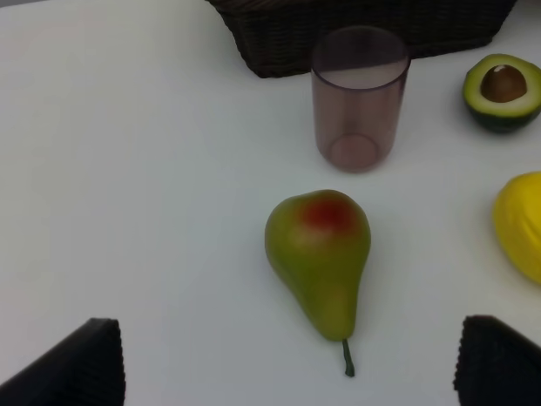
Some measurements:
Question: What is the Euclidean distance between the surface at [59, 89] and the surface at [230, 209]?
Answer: About 0.219 metres

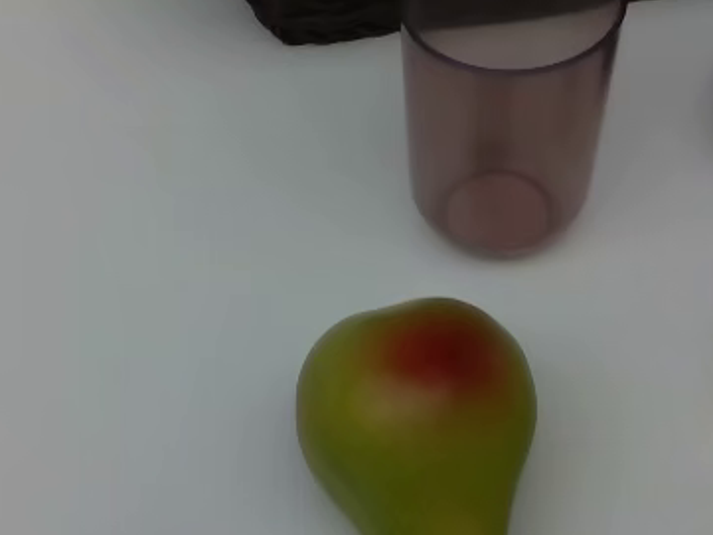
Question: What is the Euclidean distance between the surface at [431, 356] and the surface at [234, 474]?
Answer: About 0.089 metres

